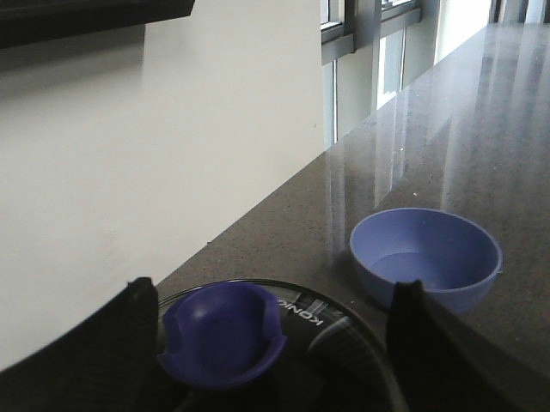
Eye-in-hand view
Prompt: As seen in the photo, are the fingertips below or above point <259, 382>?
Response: above

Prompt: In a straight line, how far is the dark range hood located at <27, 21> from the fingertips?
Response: about 0.27 meters

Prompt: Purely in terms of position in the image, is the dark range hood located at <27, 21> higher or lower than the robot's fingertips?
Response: higher

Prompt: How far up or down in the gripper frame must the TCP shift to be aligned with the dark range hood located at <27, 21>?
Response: 0.08 meters up

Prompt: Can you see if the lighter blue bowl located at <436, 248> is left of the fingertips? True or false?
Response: false

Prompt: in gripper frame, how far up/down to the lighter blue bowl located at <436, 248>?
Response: 0.17 meters down

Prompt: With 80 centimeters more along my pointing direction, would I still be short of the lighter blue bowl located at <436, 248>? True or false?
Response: false

